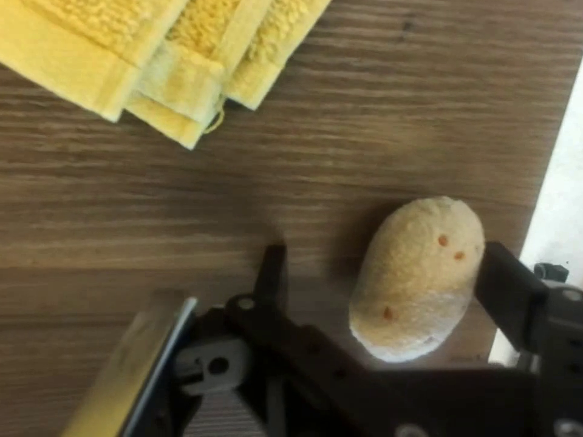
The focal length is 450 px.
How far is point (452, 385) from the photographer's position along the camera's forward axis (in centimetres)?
8.7

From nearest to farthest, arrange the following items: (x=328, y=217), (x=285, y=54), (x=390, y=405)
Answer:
(x=390, y=405) → (x=285, y=54) → (x=328, y=217)

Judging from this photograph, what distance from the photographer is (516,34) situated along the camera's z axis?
0.147m

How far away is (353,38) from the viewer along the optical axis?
0.139 m

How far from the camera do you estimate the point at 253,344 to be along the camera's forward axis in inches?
4.13

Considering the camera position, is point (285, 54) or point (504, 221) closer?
point (285, 54)

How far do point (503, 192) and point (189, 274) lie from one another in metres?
0.123

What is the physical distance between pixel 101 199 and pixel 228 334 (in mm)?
67

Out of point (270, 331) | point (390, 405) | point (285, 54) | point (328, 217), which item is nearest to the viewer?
point (390, 405)

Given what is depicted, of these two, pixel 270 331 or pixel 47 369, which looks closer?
pixel 270 331

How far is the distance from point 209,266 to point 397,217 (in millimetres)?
69

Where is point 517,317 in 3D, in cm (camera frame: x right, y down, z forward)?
(6.8, 3.0, 13.1)

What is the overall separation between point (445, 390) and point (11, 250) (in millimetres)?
137

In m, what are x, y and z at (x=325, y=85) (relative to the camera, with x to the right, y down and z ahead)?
(0.011, -0.043, 0.143)

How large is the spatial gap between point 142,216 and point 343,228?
70 mm

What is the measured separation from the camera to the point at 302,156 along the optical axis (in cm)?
15.1

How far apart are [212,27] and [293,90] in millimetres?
33

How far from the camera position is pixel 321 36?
0.137 meters

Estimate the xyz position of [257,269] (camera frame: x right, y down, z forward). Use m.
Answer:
(-0.012, 0.019, 0.165)

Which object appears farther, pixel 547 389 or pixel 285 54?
pixel 285 54

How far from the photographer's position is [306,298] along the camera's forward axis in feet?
0.570

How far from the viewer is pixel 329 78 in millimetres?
143

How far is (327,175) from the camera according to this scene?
6.11 inches
